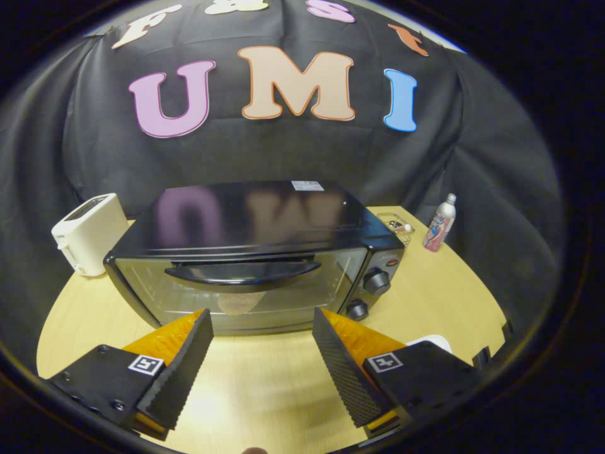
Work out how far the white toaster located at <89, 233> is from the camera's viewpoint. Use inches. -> That's 10.1in.
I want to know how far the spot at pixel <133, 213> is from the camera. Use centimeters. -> About 58.4cm from the camera.
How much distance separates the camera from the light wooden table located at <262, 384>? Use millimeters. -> Roughly 193mm from the viewpoint.
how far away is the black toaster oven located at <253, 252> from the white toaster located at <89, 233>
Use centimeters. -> ~40.7cm
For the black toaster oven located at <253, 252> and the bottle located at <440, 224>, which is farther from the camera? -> The bottle is further.
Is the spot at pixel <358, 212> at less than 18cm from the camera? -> Nope
